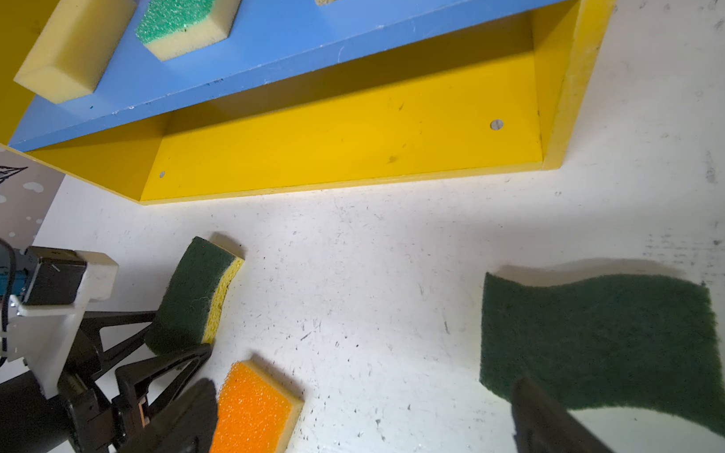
depth from camera for the green-topped sponge at [180, 7]
In m, please.
Answer:
0.186 m
Does the orange-topped sponge at [249, 424] appear closer to the camera than the wavy dark-green-on-yellow sponge at [191, 296] in this picture? Reply YES or NO.
Answer:
YES
Depth estimate for the spot at [263, 298], please. In m, please.
Answer:
0.293 m
Depth reading at the spot at [620, 255] (m)?
Answer:
0.191 m
Depth estimate for the spot at [191, 352], please. In m, please.
Answer:
0.272 m
